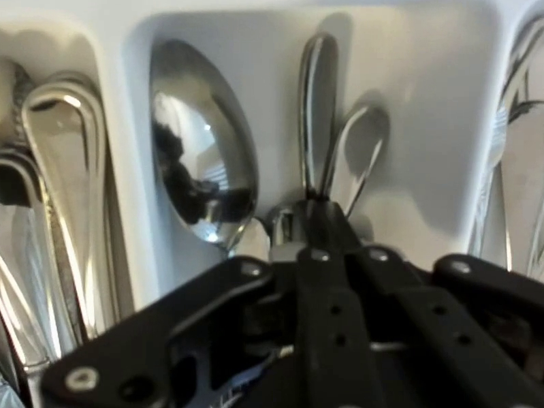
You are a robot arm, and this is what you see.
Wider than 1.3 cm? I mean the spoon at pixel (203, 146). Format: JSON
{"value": true}
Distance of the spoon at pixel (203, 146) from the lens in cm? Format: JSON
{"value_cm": 15.4}
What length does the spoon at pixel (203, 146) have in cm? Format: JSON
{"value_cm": 6.8}
